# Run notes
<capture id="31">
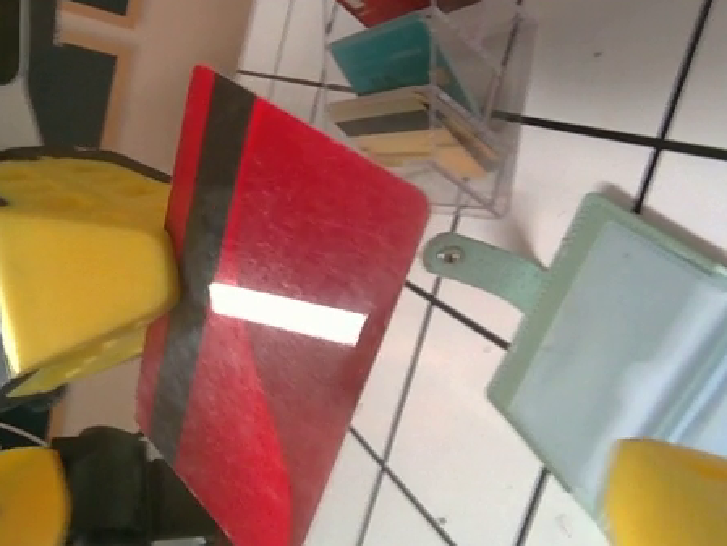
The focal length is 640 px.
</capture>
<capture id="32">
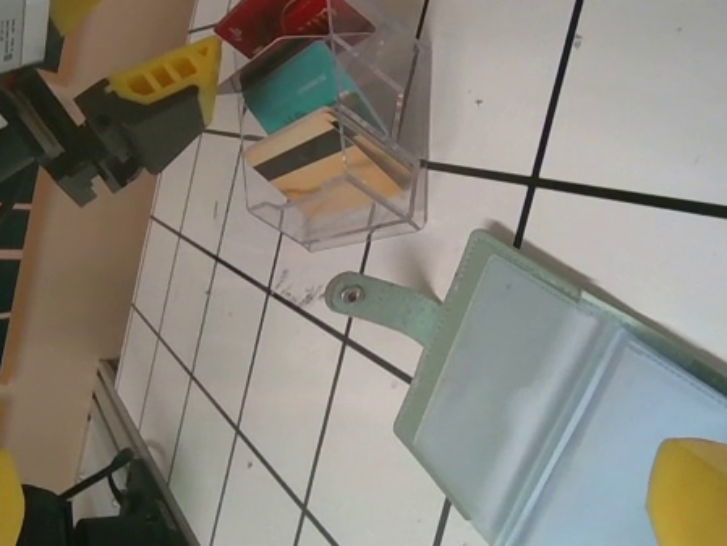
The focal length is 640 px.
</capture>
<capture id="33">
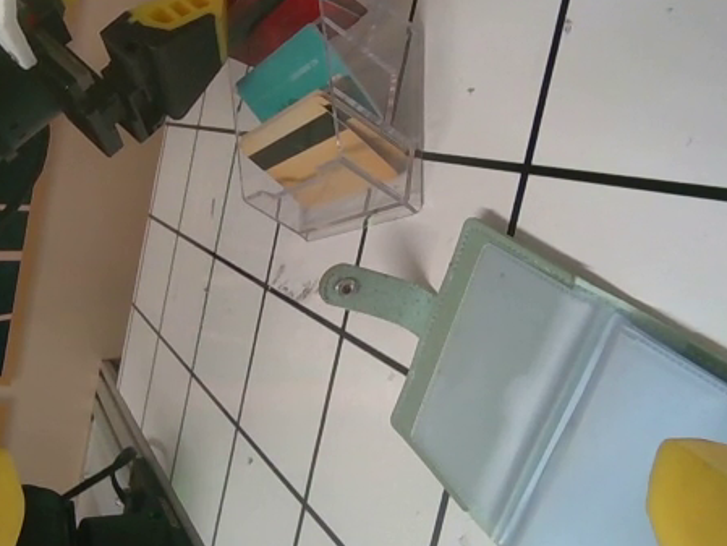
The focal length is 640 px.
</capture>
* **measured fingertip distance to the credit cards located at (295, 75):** 0.25 meters
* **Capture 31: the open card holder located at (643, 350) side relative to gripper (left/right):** right
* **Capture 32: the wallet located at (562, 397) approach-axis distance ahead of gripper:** 0.11 meters
